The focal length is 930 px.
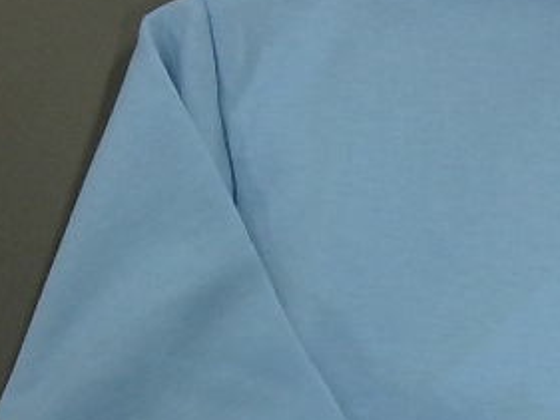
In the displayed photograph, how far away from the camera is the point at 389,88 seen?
0.265 metres

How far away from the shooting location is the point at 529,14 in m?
0.279

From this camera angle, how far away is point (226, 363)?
9.03 inches

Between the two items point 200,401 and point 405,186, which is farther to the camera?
point 405,186

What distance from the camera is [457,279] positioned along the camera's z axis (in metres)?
0.247

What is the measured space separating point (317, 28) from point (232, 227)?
66 mm

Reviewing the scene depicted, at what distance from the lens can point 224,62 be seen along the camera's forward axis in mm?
260

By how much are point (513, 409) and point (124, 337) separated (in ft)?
0.330

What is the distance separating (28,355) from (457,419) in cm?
10.7

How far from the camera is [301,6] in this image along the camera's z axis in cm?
27.0

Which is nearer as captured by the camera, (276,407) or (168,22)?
(276,407)

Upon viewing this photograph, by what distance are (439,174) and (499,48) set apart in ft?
0.151

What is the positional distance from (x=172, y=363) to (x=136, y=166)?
5.3 cm

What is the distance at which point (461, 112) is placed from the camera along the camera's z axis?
26.5 centimetres

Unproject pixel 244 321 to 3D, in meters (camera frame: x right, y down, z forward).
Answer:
(-0.009, 0.028, 0.236)

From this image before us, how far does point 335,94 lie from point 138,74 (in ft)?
0.180

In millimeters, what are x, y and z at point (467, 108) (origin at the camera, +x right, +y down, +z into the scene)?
(54, -29, 266)

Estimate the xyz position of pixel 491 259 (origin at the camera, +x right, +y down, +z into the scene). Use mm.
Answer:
(58, 14, 251)

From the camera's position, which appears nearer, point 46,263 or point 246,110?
point 46,263

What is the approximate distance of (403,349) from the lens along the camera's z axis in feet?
0.782

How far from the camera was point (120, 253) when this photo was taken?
239mm
